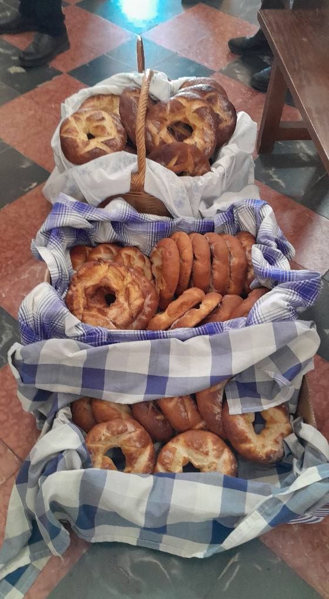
Prompt: Exceeds 0.6 feet in width: the black shoe at pixel x=43, y=49? (Y/N)
Response: N.

Prompt: So how far away from us is the white cloth liner in this picture (feet)? Round it. Just the number.
Response: 5

